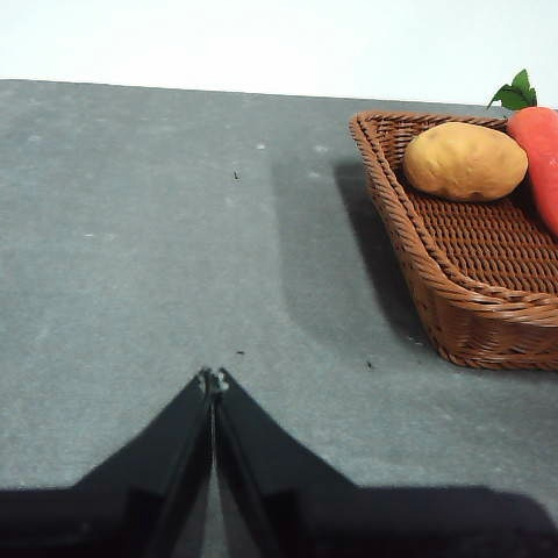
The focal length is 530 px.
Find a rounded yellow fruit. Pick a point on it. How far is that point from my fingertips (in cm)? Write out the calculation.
Where the fingertips would meet: pixel (213, 386), depth ≈ 13.3 cm
Rounded yellow fruit: pixel (458, 162), depth ≈ 41.5 cm
Forward = object depth - fingertip depth = 41.5 - 13.3 = 28.2 cm
Right of the fingertips ≈ 19.2 cm
Down from the fingertips ≈ -11.9 cm
Total distance = √(forward² + right² + down²) = √(28.2² + 19.2² + (-11.9)²) = 36.1 cm
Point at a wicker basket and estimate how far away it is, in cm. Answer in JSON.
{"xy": [464, 252], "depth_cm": 37.8}
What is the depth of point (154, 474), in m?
0.081
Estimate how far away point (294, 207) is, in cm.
44.7
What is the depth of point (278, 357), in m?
0.296
